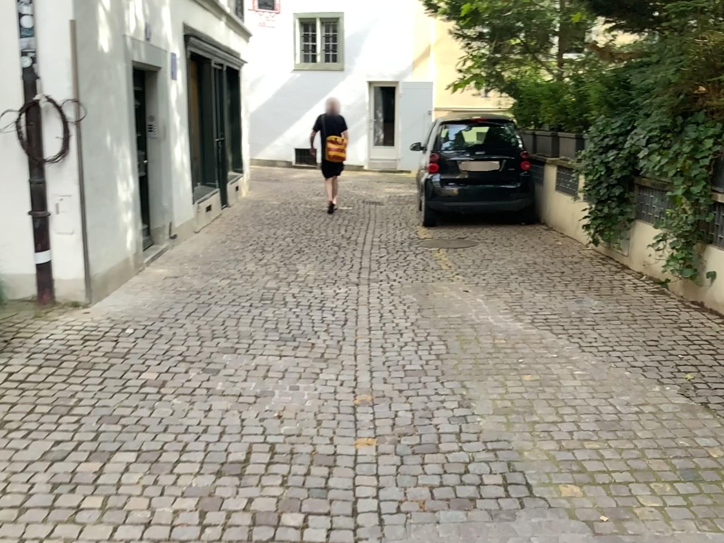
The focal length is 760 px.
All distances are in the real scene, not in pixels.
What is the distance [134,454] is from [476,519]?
151cm

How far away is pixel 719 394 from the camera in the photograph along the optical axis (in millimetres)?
4043

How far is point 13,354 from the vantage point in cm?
459

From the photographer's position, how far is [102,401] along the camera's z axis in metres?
3.94

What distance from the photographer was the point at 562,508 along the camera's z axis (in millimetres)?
2905

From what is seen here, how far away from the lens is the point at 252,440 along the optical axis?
3524 millimetres

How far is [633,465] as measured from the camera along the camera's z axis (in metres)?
3.24

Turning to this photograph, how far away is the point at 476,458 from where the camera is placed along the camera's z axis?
11.0 ft

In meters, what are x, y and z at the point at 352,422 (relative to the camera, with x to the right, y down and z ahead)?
(-0.05, 0.74, 3.74)

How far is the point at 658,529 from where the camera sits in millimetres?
2741

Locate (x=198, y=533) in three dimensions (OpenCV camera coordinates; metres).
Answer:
(-0.58, 0.93, 2.73)

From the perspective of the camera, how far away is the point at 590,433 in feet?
11.7

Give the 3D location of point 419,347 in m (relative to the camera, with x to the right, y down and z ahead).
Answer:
(0.38, 0.50, 4.96)

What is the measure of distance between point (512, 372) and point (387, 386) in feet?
2.51
